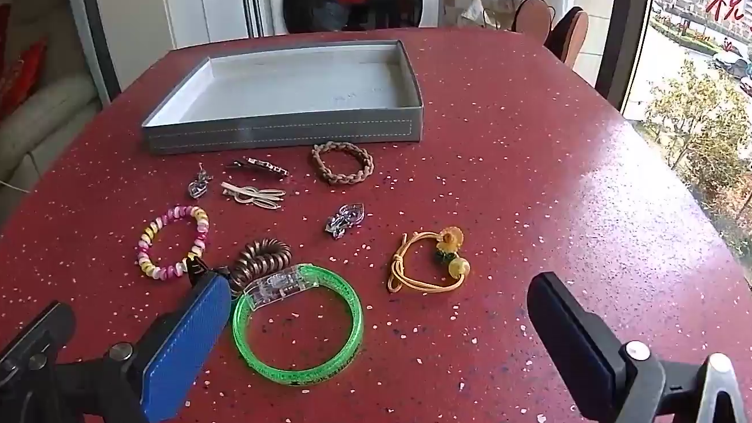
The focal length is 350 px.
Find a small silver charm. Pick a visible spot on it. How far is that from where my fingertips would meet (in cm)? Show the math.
Where the fingertips would meet: pixel (380, 272), depth ≈ 12.9 cm
Small silver charm: pixel (347, 217), depth ≈ 24.8 cm
Forward = object depth − fingertip depth = 24.8 − 12.9 = 11.9 cm
Right of the fingertips ≈ -2.3 cm
Down from the fingertips ≈ -0.7 cm
Total distance = √(forward² + right² + down²) = √(11.9² + (-2.3)² + (-0.7)²) = 12.1 cm
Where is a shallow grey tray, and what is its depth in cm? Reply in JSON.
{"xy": [353, 90], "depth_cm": 41.0}
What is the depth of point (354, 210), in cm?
25.5
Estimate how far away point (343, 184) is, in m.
0.287
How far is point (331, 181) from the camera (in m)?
0.282
